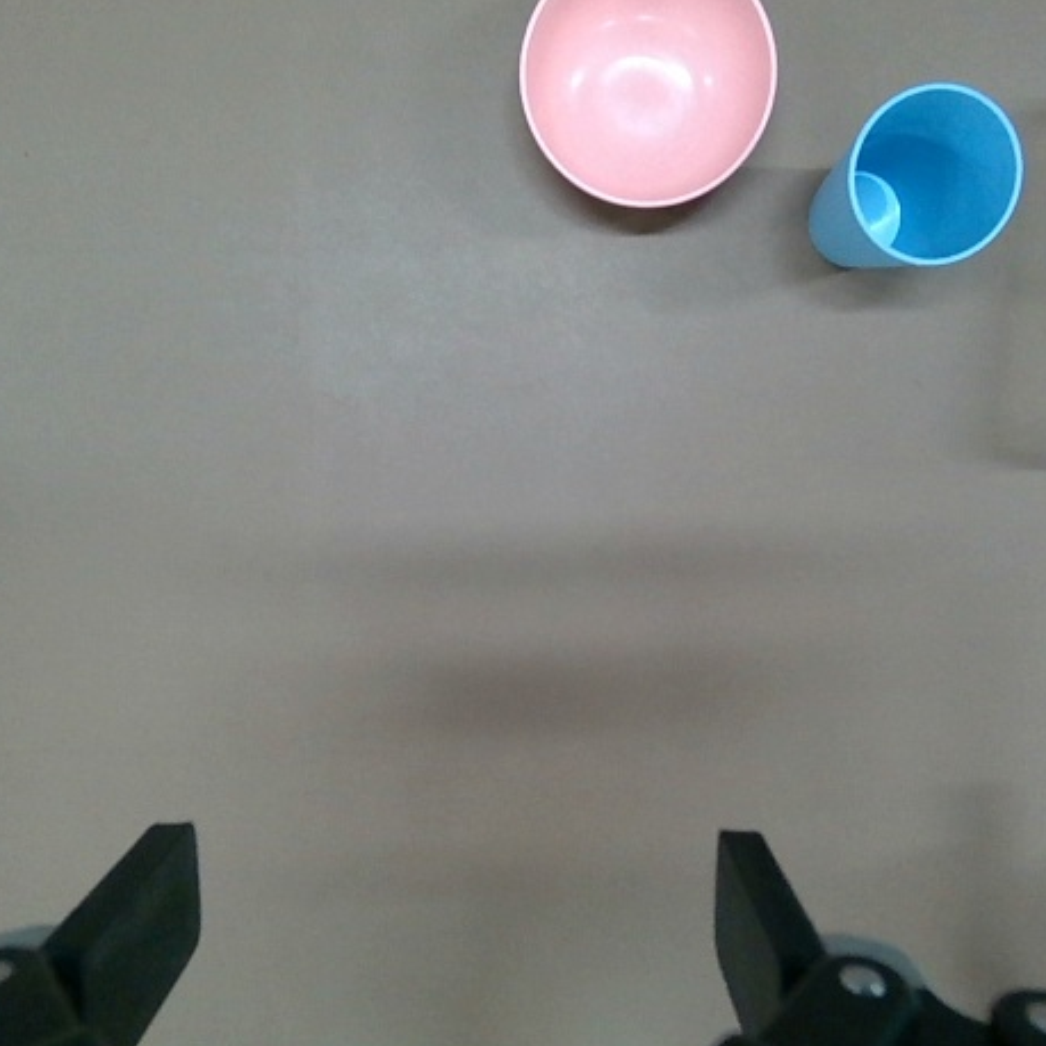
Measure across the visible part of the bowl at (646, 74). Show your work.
Actual size ≈ 13.6 cm
Edge pixels: (520, 92), (773, 92)
Size in pixels = 773 - 520 = 253 px
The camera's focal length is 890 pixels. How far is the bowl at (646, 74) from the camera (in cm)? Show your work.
Depth = focal length * actual size / size in pixels = 890 * 13.6 / 253 = 47.8 cm
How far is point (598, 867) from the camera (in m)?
0.583
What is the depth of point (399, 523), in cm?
55.0
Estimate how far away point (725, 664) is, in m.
0.562
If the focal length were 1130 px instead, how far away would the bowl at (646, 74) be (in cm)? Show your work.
Depth = focal length * actual size / size in pixels = 1130 * 13.6 / 253 = 60.7 cm
